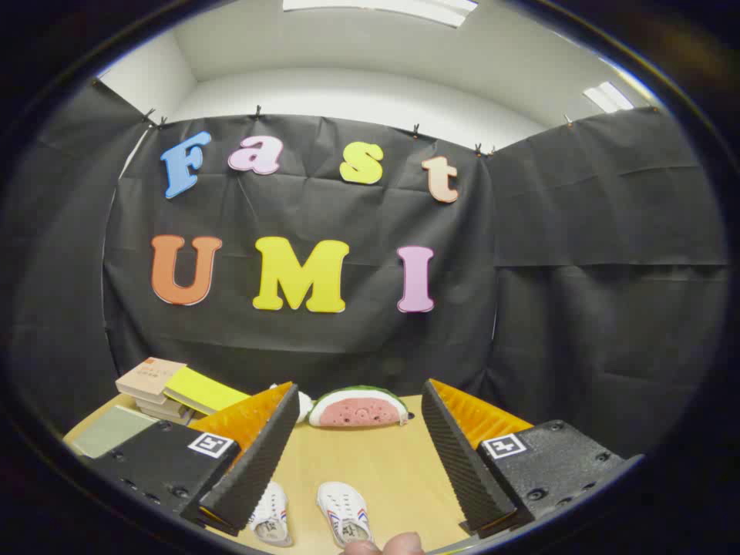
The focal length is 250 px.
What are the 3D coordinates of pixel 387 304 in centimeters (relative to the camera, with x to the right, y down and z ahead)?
(6.8, 12.2, 96.4)

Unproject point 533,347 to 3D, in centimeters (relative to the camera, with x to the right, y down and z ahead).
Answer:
(71.5, 34.1, 86.6)

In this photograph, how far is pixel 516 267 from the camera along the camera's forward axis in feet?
3.377

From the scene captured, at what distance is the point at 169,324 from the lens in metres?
0.695

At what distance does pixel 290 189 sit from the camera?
0.894m

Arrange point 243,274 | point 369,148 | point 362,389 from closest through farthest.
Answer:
point 362,389
point 243,274
point 369,148

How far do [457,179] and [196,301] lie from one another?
4.439 feet

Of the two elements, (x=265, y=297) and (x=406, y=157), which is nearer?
(x=265, y=297)

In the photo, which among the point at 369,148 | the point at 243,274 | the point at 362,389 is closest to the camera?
the point at 362,389

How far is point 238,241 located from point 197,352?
509 mm

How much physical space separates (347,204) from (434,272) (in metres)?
0.487

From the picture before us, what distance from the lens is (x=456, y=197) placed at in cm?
112.7

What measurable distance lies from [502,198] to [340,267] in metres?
0.942

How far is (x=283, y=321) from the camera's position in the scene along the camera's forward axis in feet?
2.756

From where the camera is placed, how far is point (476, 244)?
3.704ft

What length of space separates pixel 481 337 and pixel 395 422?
0.673m

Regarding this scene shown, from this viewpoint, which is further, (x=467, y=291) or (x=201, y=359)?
(x=467, y=291)

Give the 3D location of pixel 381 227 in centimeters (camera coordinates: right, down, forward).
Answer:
(4.9, -23.7, 99.9)

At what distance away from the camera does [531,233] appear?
955 millimetres

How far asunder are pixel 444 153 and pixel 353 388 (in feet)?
4.318

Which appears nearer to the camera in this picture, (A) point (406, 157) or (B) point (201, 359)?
(B) point (201, 359)

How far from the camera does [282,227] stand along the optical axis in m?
0.874

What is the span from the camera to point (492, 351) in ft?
3.550
